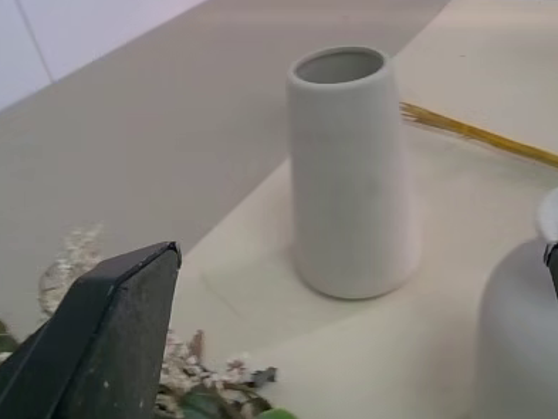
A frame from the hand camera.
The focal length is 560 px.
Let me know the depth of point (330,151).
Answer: 29.0 cm.
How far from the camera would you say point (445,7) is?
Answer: 76.2 cm.
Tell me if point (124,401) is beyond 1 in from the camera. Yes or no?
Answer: Yes.
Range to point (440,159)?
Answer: 45.5 cm.
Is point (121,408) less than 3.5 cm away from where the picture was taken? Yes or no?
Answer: No.
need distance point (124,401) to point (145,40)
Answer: 82.8 cm.
